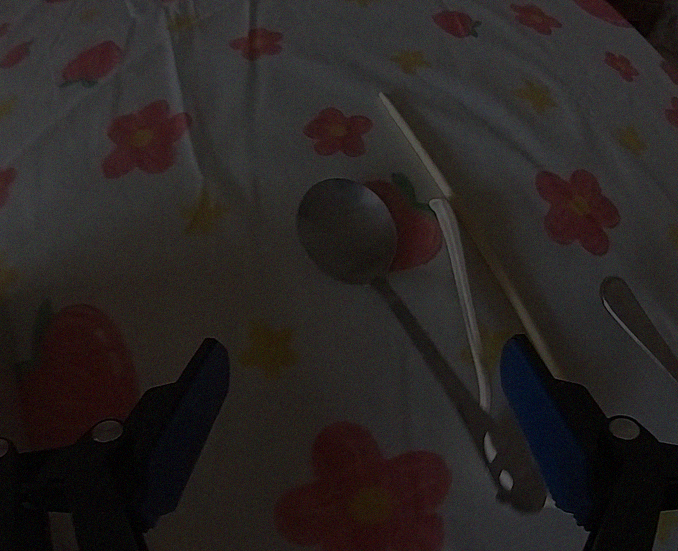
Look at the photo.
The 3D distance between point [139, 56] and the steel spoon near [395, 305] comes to 234mm.
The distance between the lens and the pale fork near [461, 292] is 188mm.
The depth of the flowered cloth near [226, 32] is 252mm.
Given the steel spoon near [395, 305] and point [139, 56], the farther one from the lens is point [139, 56].
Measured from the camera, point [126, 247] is 191mm away.
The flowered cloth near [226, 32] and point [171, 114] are 80mm apart.
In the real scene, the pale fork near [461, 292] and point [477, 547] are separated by 114mm, point to point.
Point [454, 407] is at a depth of 169mm.
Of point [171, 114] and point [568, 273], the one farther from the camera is point [171, 114].
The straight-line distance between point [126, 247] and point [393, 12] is 237mm.
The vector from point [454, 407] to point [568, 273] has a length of 89mm.
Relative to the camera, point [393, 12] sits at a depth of 266mm.
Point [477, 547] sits 146mm from the camera.
